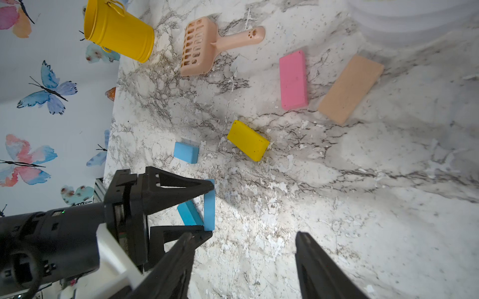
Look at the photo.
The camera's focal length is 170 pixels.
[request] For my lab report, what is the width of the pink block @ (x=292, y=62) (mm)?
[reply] 30 mm
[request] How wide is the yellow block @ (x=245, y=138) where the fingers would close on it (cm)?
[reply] 3.2 cm
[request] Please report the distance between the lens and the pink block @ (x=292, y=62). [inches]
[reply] 8.0 in
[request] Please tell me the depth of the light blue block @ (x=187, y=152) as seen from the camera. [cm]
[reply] 31.4 cm
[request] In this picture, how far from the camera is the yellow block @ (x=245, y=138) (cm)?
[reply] 23.8 cm
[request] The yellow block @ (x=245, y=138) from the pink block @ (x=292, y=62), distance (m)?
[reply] 0.106 m
